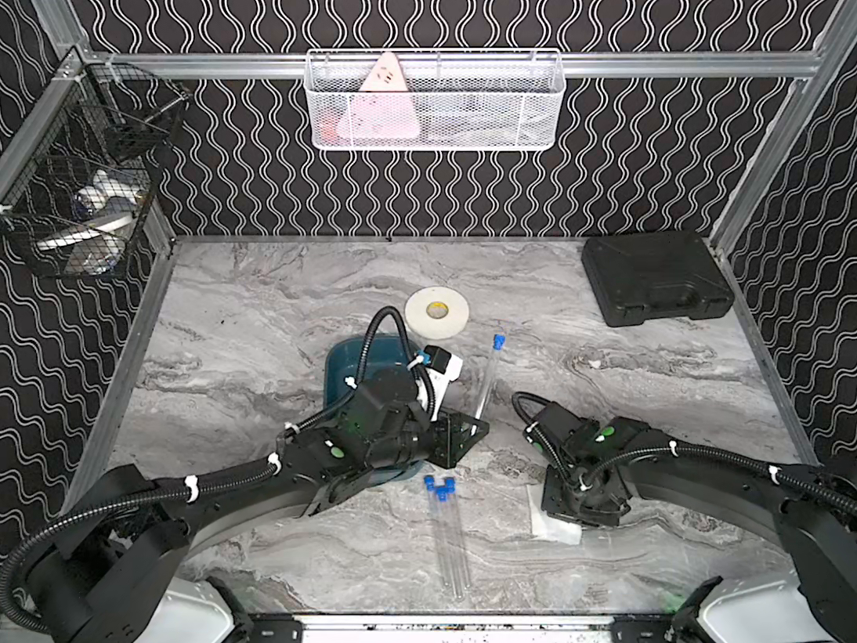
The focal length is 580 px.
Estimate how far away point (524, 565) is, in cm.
83.4
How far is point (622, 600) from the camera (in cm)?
80.4
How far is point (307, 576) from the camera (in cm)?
82.4
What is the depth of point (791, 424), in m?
1.025
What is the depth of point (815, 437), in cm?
98.4
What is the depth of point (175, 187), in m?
1.169
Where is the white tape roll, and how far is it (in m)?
(437, 312), 1.109 m
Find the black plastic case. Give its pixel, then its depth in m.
(638, 276), 1.098 m
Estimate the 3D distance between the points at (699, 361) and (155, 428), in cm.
95.0
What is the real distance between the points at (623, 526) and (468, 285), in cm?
51.2
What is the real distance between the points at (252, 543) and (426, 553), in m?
0.253
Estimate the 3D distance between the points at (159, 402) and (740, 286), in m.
1.157
